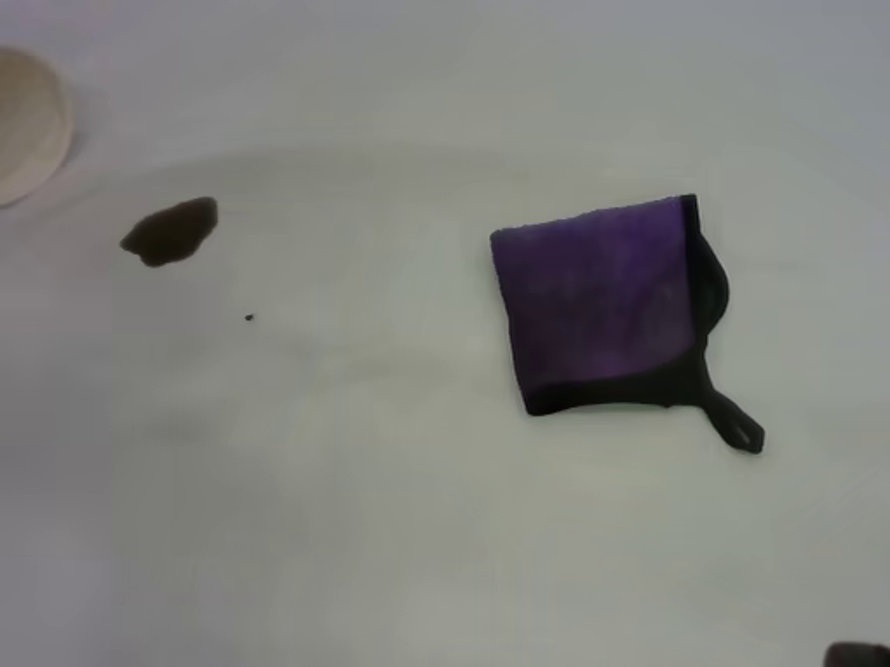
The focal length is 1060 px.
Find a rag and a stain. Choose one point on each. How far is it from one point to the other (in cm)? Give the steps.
Rag: pixel (601, 305), depth: about 56.5 cm
Stain: pixel (168, 229), depth: about 59.9 cm
Gap in the image plane: about 24.6 cm
Depth gap = 59.9 - 56.5 = 3.4 cm
Straight-line distance = sqrt(gap in the image plane^2 + depth gap^2) = sqrt(24.6^2 + 3.4^2) = 24.8 cm
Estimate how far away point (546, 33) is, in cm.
68.1
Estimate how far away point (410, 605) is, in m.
0.494
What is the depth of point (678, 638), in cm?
48.9
